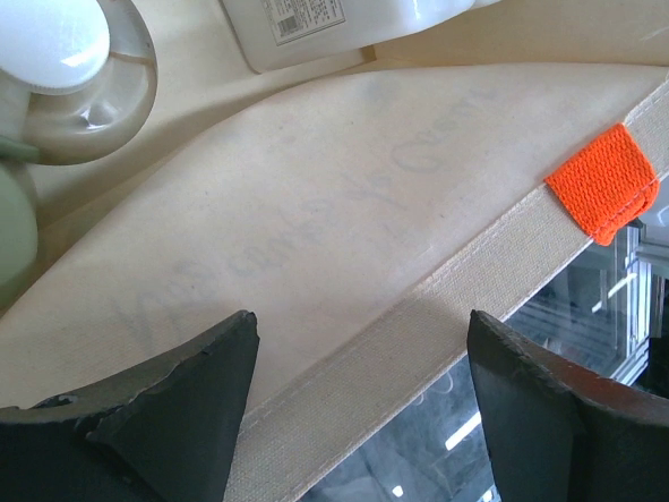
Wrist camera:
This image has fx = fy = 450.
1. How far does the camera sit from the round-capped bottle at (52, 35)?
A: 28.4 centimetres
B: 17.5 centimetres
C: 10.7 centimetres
C
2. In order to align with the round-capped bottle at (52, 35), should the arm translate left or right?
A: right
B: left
B
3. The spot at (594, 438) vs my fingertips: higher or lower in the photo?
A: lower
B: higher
A
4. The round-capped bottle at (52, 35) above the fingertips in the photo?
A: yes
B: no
A
